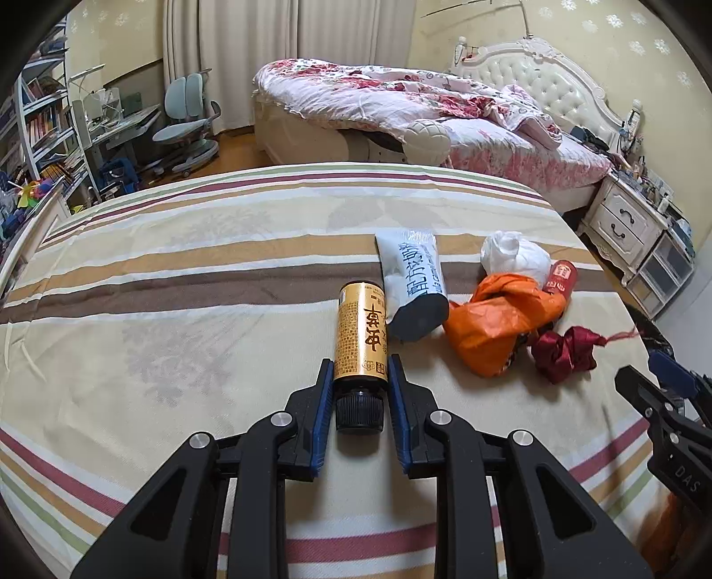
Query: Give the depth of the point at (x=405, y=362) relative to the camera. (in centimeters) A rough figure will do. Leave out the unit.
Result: 13
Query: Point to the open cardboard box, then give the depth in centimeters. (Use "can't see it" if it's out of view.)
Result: can't see it
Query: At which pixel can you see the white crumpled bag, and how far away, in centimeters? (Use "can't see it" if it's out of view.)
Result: (x=516, y=256), 14 cm
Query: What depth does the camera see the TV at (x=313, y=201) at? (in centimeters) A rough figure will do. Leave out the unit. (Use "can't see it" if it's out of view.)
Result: can't see it
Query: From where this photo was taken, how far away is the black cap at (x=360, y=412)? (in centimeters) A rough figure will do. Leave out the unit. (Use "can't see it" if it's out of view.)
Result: 10
